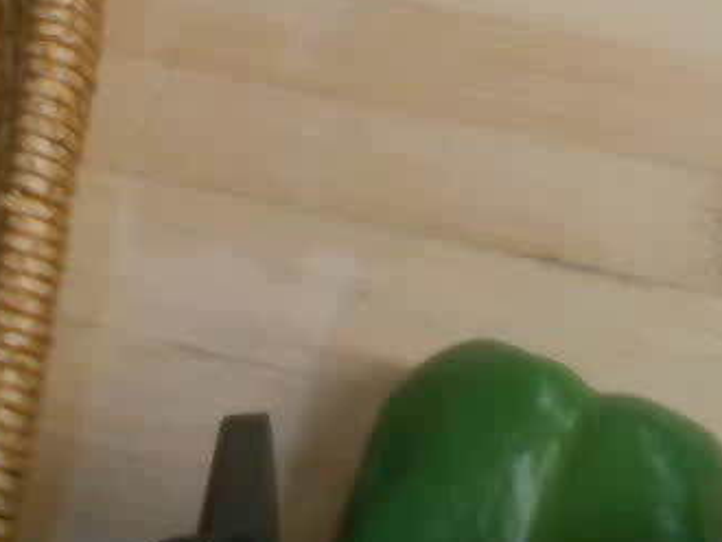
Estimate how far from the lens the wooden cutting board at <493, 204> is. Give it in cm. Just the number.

26.4

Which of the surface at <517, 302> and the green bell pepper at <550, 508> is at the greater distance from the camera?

surface at <517, 302>

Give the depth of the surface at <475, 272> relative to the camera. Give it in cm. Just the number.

26.2

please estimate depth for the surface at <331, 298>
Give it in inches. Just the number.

10.3

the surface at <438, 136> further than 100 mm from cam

Yep

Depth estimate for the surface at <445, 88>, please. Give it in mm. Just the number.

268

